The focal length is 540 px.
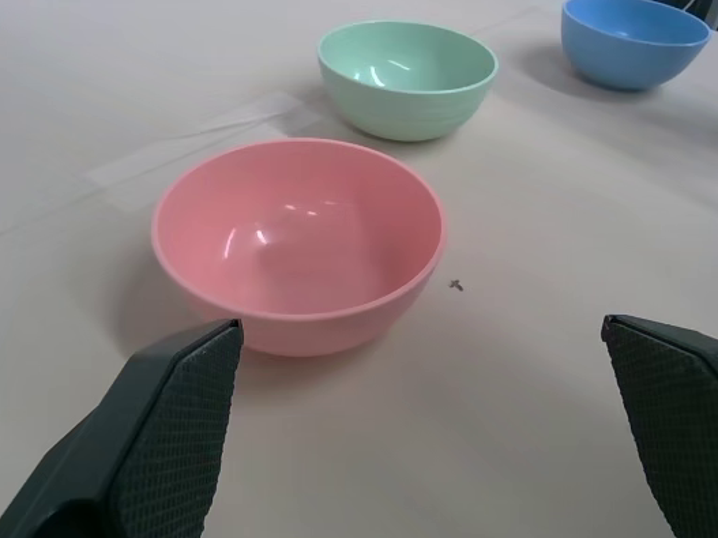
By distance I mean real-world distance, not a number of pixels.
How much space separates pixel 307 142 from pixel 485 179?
0.448 feet

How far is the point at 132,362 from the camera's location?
77 millimetres

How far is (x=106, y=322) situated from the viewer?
259 mm

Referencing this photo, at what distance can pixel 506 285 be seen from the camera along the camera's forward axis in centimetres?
28.8

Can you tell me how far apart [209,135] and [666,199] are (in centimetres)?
32.6

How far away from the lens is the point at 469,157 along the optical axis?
0.387 metres

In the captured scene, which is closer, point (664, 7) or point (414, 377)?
point (414, 377)

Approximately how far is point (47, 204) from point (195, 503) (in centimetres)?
30.8

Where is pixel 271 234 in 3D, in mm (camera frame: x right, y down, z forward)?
(-47, -18, 296)

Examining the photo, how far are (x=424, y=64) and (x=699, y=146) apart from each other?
0.762ft

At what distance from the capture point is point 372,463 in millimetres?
210

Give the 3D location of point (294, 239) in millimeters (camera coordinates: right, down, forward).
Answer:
(-35, -16, 295)

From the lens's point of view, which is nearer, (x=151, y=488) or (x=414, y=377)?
(x=151, y=488)

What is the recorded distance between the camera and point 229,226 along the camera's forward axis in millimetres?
285

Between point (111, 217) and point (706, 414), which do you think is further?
point (111, 217)

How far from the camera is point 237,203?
29.0 centimetres

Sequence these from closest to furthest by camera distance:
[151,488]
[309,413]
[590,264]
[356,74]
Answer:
[151,488], [309,413], [590,264], [356,74]

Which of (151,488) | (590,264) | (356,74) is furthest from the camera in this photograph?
(356,74)

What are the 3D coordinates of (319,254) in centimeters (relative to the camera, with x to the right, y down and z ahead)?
(-2.1, -0.8, 28.8)

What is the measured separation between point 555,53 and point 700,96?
0.470ft

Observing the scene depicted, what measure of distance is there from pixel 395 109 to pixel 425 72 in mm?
102

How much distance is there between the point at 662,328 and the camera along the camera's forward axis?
85mm

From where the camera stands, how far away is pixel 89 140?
0.382 metres
